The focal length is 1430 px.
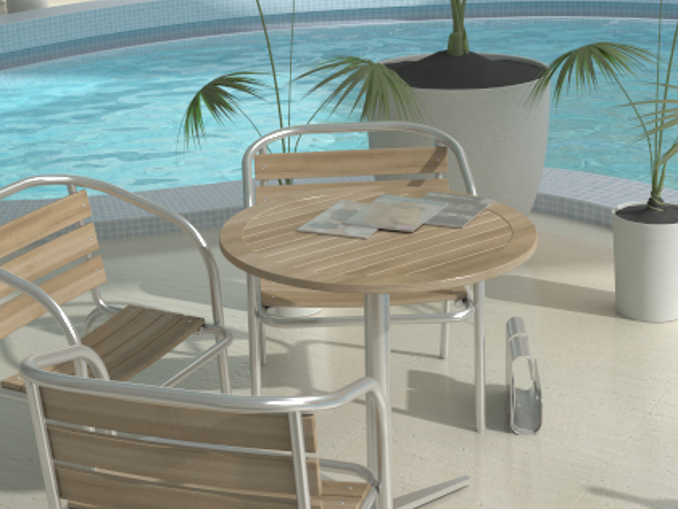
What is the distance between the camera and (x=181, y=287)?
4956 mm

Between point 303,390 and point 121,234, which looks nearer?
point 303,390

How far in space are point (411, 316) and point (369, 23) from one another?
305 inches

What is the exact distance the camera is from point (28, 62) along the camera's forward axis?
10122mm

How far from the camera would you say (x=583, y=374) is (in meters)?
4.25

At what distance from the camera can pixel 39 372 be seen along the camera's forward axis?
2.48 meters

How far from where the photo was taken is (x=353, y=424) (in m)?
3.94

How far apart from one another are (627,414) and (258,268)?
1.43 meters

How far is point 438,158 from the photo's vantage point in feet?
13.3

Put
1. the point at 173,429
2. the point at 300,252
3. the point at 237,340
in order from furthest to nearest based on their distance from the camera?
the point at 237,340 → the point at 300,252 → the point at 173,429

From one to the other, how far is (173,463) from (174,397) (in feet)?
0.68

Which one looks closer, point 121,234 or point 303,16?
point 121,234

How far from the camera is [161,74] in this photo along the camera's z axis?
9.61 m

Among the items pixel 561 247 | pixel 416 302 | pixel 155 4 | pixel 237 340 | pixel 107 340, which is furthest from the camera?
pixel 155 4

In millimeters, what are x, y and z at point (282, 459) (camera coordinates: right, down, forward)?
(-99, 350, 2486)

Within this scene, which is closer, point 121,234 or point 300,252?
point 300,252

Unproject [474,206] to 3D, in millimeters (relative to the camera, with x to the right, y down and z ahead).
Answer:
(309, -112, 3357)

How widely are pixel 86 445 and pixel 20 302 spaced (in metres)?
0.99

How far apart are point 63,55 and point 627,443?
7323mm

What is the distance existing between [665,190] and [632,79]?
11.7 feet

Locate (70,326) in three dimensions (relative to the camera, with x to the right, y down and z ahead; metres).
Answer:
(-0.59, 0.16, 3.14)

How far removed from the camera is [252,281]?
3.74 metres

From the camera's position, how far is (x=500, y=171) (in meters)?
5.00
